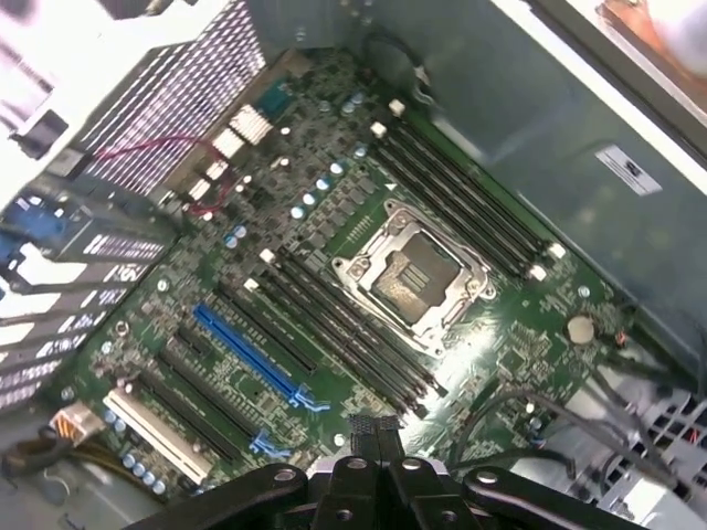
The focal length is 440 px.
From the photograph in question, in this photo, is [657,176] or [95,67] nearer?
[95,67]

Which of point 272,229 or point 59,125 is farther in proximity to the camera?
point 272,229

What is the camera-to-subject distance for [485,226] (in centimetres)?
30.9

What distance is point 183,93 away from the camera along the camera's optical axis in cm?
22.1

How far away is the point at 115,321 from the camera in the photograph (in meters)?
0.305

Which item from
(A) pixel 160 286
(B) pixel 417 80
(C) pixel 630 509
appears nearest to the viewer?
(C) pixel 630 509

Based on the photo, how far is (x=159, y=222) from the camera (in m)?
0.288

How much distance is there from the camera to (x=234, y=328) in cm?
30.5

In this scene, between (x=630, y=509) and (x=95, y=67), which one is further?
(x=630, y=509)

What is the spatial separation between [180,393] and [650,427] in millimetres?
344

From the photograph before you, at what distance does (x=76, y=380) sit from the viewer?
0.992ft

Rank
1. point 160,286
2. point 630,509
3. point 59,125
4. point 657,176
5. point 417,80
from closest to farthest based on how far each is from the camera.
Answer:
point 59,125
point 657,176
point 630,509
point 417,80
point 160,286

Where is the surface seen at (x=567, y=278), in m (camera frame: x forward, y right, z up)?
(0.314, 0.156, -0.006)

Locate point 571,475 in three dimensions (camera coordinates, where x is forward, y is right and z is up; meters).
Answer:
(0.314, 0.160, -0.150)

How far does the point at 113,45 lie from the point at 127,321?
202 mm

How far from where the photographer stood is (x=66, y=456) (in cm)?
27.3

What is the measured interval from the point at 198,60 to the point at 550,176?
20.6 cm

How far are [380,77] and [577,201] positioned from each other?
0.521ft

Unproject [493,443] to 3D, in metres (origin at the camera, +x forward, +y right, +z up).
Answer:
(0.308, 0.100, -0.124)

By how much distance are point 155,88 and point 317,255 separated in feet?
0.482

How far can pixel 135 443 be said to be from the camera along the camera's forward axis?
300 millimetres

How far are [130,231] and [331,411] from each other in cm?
17.6

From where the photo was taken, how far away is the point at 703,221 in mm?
190
